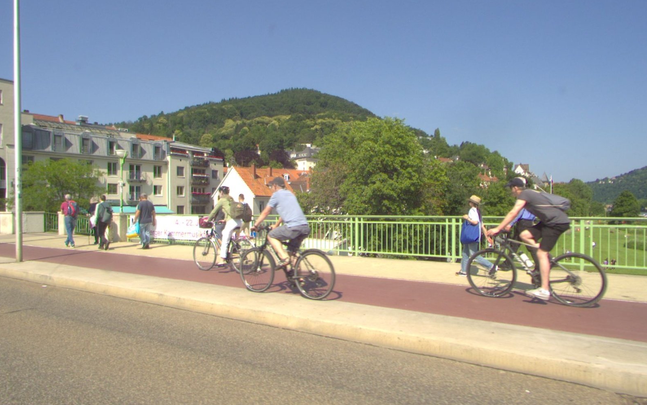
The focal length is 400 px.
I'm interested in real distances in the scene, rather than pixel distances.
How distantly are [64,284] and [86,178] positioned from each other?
120 ft

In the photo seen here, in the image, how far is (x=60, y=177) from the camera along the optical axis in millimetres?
37920

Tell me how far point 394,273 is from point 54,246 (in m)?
12.2

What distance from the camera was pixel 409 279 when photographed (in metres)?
7.37

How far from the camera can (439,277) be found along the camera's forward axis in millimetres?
7580

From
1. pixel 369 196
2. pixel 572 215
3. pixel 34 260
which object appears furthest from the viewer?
pixel 369 196

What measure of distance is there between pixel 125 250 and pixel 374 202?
20771mm

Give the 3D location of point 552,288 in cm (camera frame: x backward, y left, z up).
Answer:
(-561, -314, -113)

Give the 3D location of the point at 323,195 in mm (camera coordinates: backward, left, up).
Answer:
(-34794, 40, 564)

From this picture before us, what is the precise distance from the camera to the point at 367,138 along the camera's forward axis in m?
33.0

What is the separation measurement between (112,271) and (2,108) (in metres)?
45.5

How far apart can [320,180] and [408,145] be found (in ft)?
28.5

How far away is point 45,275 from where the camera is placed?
829 cm

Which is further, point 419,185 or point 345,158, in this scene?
point 345,158

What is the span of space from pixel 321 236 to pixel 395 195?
26433mm

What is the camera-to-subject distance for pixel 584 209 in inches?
215

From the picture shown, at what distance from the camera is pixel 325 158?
34206 mm

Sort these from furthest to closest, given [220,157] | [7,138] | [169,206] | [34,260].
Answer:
[220,157], [169,206], [7,138], [34,260]

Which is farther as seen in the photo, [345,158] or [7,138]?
[7,138]

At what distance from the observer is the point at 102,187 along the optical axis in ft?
134

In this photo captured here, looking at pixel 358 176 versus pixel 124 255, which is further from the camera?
pixel 358 176

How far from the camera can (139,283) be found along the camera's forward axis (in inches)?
283

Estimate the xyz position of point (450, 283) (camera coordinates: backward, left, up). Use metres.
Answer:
(-7.08, -2.22, -1.36)
